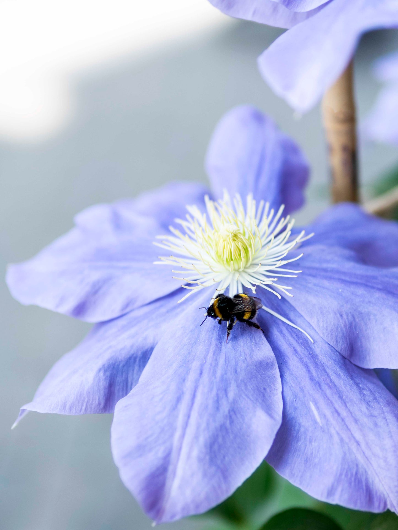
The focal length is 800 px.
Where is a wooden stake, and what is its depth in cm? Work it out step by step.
Position in the image: (341, 137)
Endpoints: (344, 200), (349, 63)
Apparent size = sqrt((349 - 344)^2 + (200 - 63)^2) = 137 px
True size ≈ 4.6 cm
Distance = focal length * true size / apparent size = 800 * 4.6 / 137 = 26.9 cm
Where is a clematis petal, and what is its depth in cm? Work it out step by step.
Position in the image: (197, 417)
Endpoints: (149, 515), (243, 325)
Apparent size = sqrt((243 - 149)^2 + (515 - 325)^2) = 212 px
True size ≈ 5.3 cm
Distance = focal length * true size / apparent size = 800 * 5.3 / 212 = 20.0 cm
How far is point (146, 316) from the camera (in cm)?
23.1
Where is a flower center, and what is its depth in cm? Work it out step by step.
Position in the image: (233, 248)
Endpoints: (154, 243), (302, 255)
Apparent size = sqrt((302 - 154)^2 + (255 - 243)^2) = 148 px
True size ≈ 4.5 cm
Distance = focal length * true size / apparent size = 800 * 4.5 / 148 = 24.3 cm
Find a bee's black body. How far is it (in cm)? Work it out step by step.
Position in the image: (234, 310)
Endpoints: (207, 311), (261, 306)
Apparent size = sqrt((261 - 207)^2 + (311 - 306)^2) = 54 px
True size ≈ 1.5 cm
Distance = focal length * true size / apparent size = 800 * 1.5 / 54 = 22.2 cm
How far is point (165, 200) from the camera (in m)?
0.279
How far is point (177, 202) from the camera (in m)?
0.277
